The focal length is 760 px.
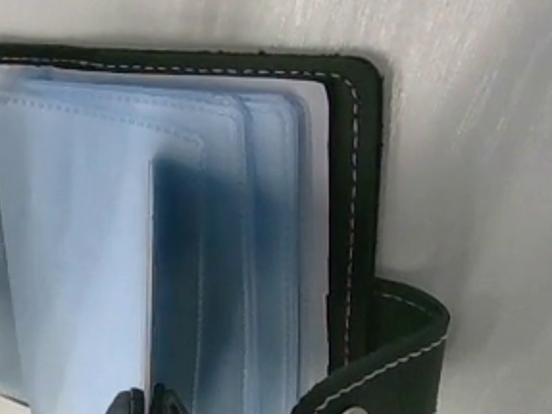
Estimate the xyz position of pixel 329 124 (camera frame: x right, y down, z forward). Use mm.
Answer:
(9, -14, 133)

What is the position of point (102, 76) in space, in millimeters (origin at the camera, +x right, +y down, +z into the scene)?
(-35, -26, 153)

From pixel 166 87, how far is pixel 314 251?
0.135 ft

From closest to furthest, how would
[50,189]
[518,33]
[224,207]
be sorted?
1. [518,33]
2. [224,207]
3. [50,189]

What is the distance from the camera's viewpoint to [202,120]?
139 mm

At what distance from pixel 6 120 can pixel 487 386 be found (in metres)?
0.114

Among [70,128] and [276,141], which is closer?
[276,141]

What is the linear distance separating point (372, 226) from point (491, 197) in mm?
20

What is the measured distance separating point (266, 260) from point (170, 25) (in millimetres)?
49

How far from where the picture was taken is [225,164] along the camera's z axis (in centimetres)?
14.0

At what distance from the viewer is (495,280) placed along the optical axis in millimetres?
135

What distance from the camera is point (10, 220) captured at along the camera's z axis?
17.5 cm

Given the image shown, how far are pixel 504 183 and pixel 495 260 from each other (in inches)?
0.53

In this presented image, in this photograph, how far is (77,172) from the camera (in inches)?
6.23

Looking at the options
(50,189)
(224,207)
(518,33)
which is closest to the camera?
(518,33)

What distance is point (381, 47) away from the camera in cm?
13.1

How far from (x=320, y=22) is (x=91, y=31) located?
0.168ft

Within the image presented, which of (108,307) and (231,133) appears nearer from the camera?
(231,133)

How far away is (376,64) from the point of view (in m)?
0.132

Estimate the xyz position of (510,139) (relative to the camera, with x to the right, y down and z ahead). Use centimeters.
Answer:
(3.6, -1.0, 12.6)

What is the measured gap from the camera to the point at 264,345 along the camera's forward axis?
0.149 meters

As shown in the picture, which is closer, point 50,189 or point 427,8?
point 427,8

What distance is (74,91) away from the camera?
15.3cm
